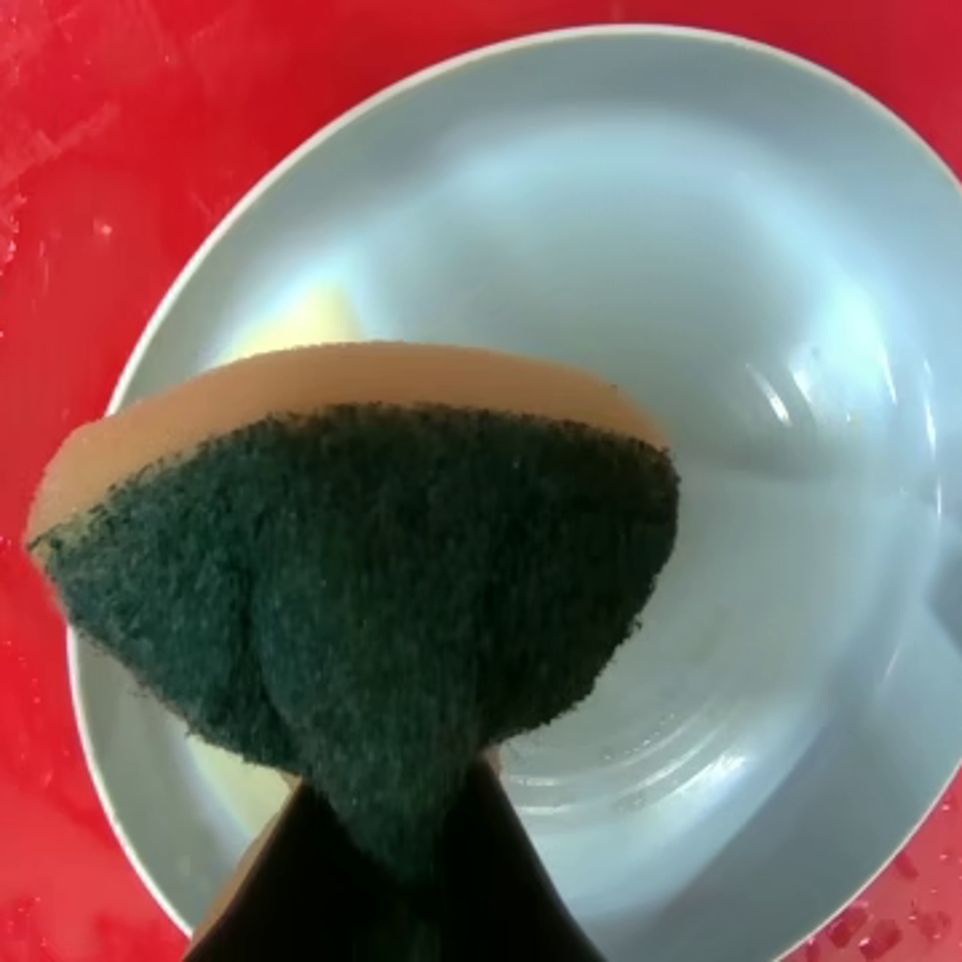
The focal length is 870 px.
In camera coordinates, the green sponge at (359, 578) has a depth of seven centimetres.
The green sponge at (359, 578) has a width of four centimetres.
